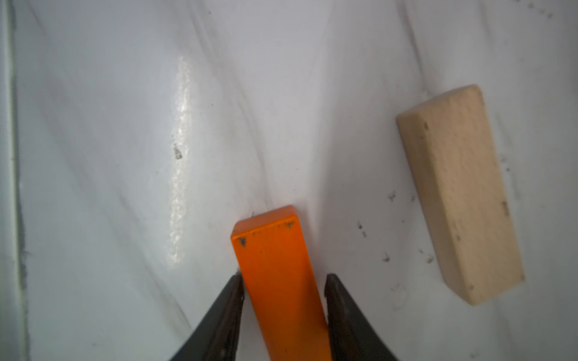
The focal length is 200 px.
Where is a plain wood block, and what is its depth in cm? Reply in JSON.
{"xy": [444, 129], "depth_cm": 8.1}
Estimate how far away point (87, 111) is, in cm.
8.1
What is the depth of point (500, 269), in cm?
9.0
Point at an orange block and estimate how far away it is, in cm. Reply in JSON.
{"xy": [268, 241], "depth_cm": 7.9}
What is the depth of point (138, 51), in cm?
8.0
